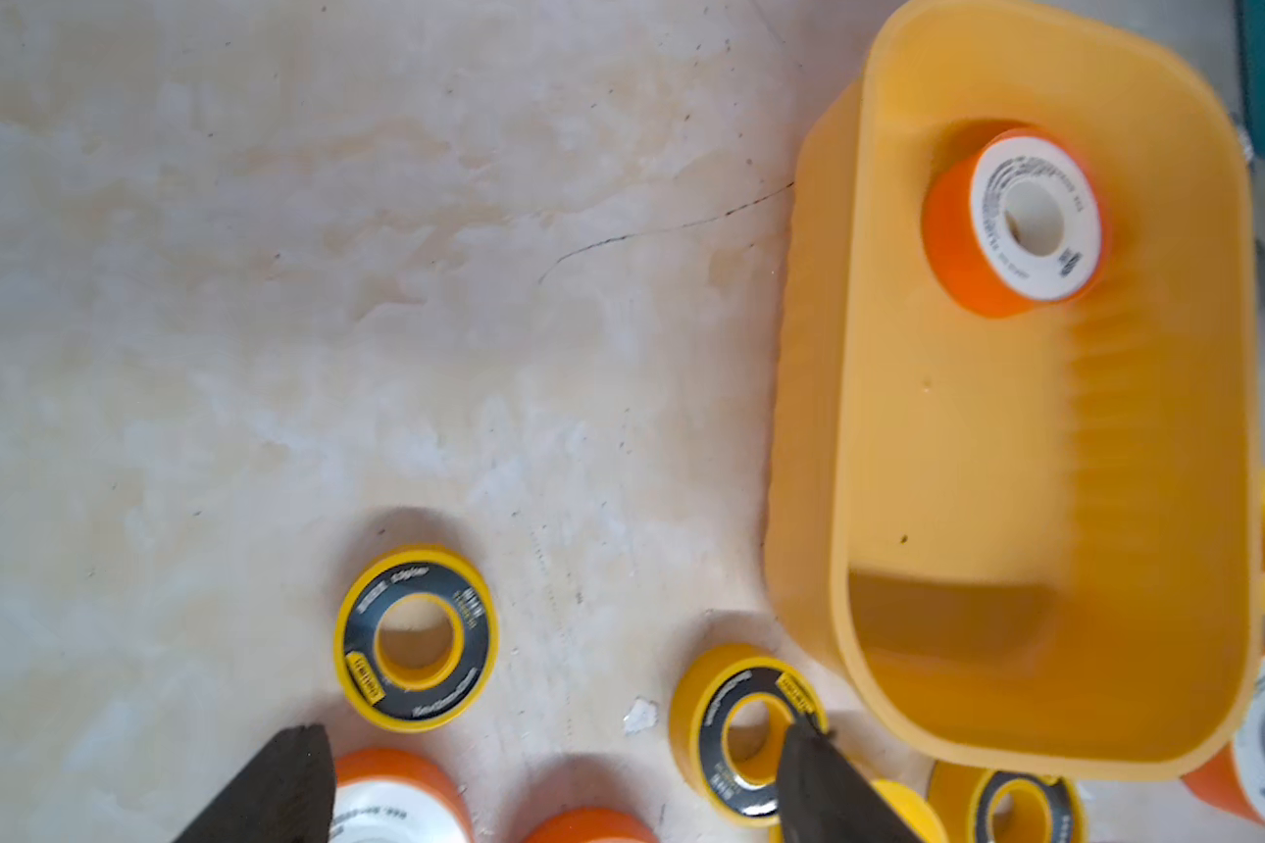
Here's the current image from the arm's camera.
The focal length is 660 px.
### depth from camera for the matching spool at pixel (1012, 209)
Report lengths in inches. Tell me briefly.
Looking through the camera, the matching spool at pixel (1012, 209) is about 10.8 in away.

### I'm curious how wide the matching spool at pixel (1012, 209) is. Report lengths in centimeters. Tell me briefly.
The real-world width of the matching spool at pixel (1012, 209) is close to 7.4 cm.

